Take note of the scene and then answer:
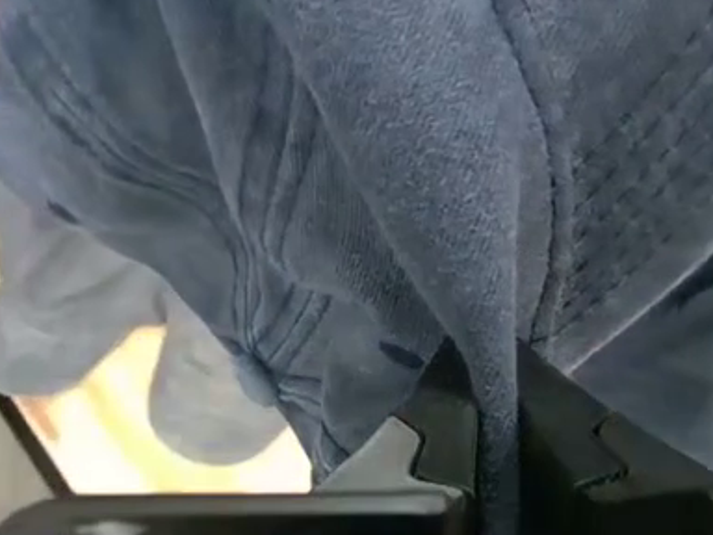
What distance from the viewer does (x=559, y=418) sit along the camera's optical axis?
0.230 ft

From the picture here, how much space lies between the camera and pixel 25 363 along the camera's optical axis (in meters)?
0.596

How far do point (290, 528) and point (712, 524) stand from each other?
0.026 m

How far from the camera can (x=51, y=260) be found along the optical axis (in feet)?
1.860

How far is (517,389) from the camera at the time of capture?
0.081m

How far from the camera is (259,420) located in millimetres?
503

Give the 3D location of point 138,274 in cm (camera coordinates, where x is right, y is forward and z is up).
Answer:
(-19.2, 56.9, -0.6)

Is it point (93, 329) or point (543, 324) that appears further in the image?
point (93, 329)

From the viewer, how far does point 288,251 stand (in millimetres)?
132

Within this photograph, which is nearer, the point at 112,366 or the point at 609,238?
the point at 609,238

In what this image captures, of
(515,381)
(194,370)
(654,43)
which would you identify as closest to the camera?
(515,381)

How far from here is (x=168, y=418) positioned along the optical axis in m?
0.515

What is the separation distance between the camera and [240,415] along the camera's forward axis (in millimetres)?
500

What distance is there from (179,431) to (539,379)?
475 millimetres

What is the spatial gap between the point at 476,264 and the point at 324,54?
0.140ft

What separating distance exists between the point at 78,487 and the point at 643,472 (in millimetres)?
641

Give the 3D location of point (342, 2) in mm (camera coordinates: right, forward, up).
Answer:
(-2, 99, 43)

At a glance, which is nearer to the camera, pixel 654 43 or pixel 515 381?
pixel 515 381

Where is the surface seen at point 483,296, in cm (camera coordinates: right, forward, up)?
(2.0, 9.1, -0.4)

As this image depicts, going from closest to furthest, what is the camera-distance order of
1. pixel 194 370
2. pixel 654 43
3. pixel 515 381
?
1. pixel 515 381
2. pixel 654 43
3. pixel 194 370

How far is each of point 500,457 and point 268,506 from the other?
5.3 cm

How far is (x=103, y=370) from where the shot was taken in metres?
0.603

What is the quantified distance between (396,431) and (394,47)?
0.199 ft
